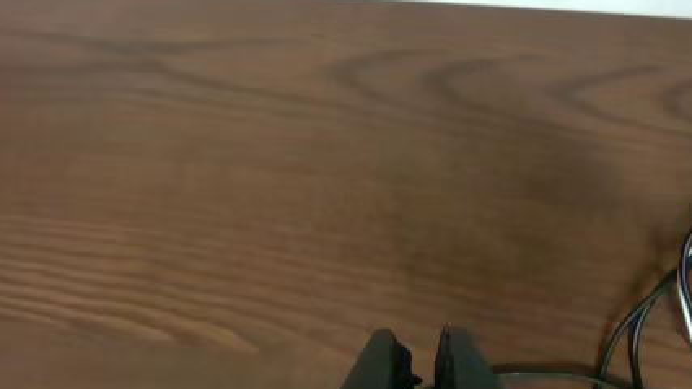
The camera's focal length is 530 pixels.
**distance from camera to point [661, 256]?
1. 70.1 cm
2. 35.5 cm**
2

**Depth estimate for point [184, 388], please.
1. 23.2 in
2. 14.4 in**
2

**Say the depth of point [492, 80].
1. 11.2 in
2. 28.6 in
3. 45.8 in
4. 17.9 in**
4

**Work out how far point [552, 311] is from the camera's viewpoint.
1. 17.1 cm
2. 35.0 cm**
2

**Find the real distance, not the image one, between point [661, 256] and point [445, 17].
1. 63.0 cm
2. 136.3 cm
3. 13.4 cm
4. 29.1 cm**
4

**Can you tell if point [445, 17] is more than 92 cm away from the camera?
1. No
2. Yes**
1

